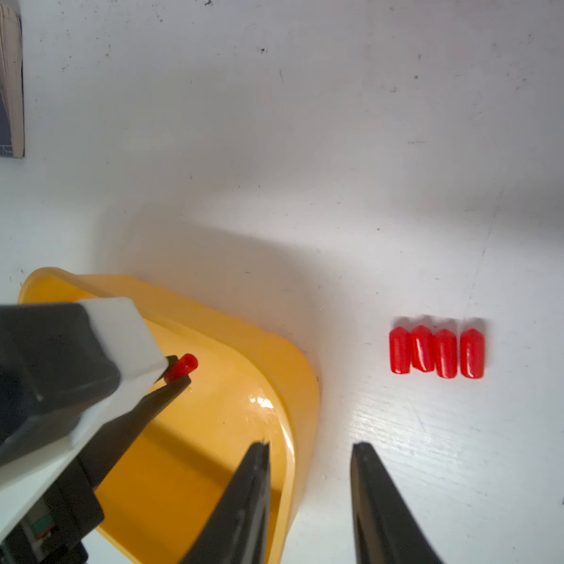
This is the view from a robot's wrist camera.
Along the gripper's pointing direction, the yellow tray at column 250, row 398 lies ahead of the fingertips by 11 cm.
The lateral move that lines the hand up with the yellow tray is 4 cm left.
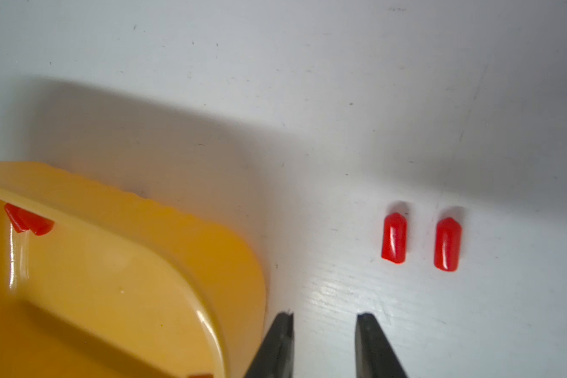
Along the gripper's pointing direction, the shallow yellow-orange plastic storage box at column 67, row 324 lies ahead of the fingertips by 8 cm.
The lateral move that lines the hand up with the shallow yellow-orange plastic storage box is 20 cm left.
